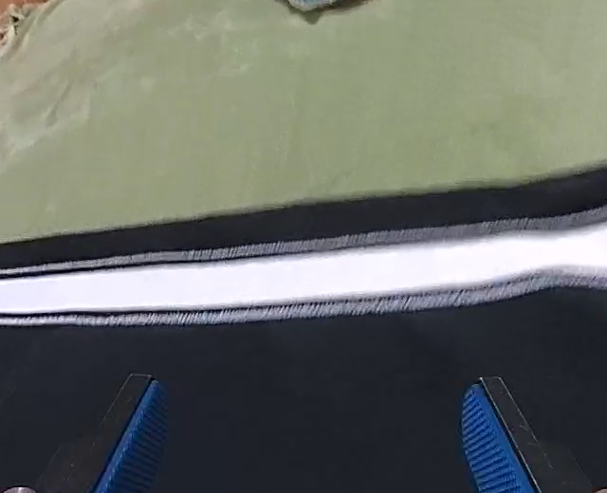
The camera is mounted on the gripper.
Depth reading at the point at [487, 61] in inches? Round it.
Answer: 16
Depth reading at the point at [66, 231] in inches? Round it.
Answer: 16
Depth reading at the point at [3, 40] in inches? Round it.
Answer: 36
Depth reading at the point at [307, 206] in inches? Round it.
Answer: 13
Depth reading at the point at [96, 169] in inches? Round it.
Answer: 18
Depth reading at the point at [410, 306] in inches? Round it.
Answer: 10
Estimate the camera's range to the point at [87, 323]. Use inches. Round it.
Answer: 12
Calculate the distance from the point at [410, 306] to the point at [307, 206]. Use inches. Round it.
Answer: 4
